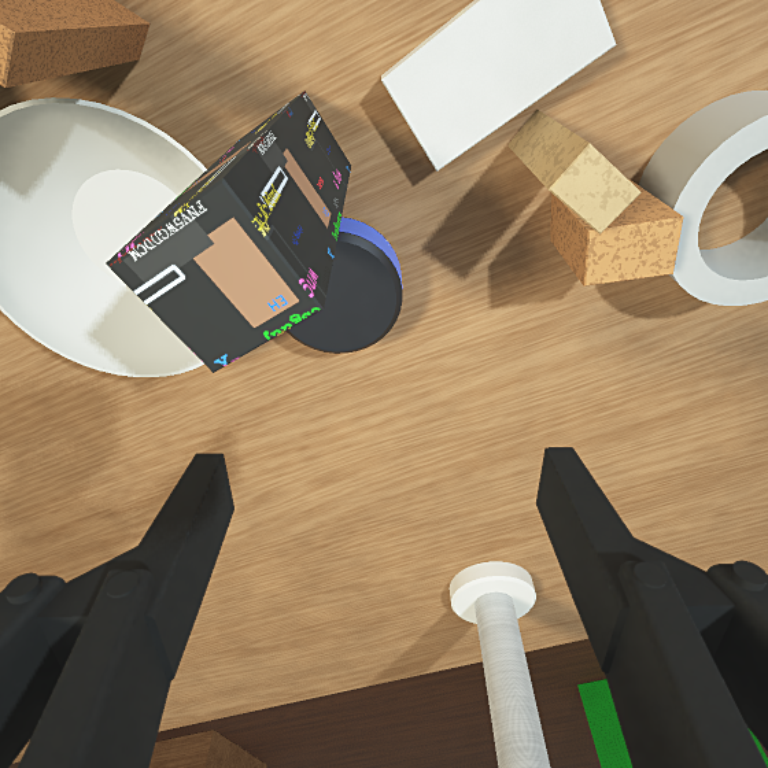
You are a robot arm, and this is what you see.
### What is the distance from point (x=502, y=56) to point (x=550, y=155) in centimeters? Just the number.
6.1

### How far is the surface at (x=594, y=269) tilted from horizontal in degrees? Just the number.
1

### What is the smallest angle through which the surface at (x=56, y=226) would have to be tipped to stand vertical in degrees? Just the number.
54

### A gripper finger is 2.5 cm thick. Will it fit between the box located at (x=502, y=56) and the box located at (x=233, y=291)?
yes

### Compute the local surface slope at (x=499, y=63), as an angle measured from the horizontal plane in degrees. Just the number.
0

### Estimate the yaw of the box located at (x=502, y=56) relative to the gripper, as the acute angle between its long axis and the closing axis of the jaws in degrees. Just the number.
34

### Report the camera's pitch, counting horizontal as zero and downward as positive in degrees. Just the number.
54

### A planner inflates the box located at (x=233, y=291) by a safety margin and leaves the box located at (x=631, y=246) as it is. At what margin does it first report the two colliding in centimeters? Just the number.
12.4

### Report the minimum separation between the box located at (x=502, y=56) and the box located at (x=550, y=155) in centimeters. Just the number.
0.9

